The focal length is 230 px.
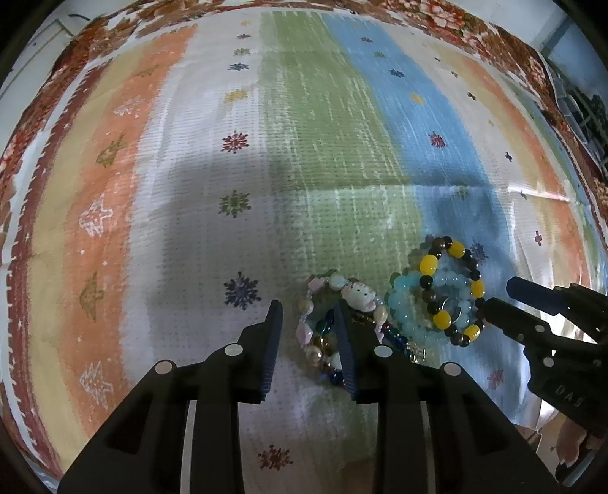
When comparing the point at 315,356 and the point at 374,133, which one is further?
the point at 374,133

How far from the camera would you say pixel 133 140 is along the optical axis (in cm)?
15.7

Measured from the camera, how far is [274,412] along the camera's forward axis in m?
0.119

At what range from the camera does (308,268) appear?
147mm

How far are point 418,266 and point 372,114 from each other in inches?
5.69

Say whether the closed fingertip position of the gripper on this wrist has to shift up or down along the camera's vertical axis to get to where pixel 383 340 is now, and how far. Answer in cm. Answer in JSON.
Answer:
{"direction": "down", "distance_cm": 2.5}

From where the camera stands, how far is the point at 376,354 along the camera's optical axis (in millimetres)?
74

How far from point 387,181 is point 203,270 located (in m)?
0.148

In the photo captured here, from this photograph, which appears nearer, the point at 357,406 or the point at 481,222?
the point at 357,406

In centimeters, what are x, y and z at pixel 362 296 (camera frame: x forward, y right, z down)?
(14.1, 3.4, 2.8)

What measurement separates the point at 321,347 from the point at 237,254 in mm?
79

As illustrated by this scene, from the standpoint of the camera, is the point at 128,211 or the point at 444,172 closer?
the point at 128,211

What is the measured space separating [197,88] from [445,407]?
294mm

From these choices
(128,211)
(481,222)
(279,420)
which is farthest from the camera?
(481,222)

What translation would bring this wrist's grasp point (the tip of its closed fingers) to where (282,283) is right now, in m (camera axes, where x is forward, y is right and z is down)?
(0.012, -0.016, -0.015)

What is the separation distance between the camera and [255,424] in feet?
0.377

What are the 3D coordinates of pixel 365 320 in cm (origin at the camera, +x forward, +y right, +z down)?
(14.0, 3.6, 4.4)

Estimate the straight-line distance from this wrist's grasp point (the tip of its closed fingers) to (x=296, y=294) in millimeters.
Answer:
16

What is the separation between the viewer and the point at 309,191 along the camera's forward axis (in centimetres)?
15.9

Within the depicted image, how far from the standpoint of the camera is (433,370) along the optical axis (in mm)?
65

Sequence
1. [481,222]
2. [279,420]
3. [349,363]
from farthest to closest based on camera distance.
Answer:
[481,222] > [279,420] > [349,363]

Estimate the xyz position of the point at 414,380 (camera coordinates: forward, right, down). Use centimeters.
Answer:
(6.0, 3.4, 4.1)

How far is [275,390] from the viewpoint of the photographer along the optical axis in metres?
0.124

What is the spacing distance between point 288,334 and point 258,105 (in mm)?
189

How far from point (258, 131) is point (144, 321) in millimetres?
166

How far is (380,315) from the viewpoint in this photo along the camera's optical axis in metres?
0.139

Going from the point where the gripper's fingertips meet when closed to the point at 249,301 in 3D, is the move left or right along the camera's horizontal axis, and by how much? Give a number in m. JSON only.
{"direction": "left", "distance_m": 0.035}
